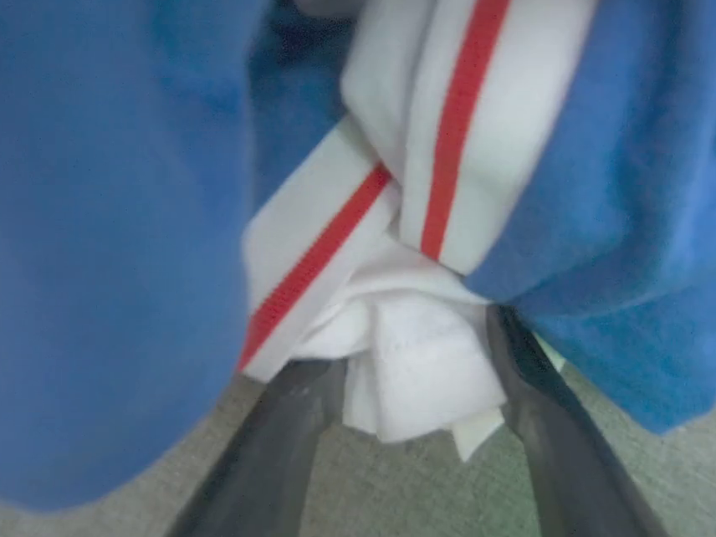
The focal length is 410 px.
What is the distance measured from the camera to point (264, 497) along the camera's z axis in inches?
2.56

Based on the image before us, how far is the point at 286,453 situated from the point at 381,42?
6.8cm

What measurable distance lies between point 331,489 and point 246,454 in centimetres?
2.7

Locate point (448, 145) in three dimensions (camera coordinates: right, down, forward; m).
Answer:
(0.014, -0.018, 0.060)

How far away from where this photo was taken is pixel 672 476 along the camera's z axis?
0.08 metres

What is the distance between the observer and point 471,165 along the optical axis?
0.198 ft

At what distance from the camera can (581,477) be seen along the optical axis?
0.06 meters

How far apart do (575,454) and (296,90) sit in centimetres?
7.9

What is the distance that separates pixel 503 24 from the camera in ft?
0.17

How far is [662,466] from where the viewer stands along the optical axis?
0.08 meters

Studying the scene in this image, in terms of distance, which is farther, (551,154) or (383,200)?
(383,200)

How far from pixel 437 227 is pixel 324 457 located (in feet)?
0.18

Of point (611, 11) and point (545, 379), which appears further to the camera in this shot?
point (545, 379)

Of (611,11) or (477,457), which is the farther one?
(477,457)

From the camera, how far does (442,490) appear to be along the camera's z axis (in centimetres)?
8.3

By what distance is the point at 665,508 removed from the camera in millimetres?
77

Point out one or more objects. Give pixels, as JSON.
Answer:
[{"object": "garment", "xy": [34, 221]}]

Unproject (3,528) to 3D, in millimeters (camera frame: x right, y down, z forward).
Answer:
(-78, 57, 95)
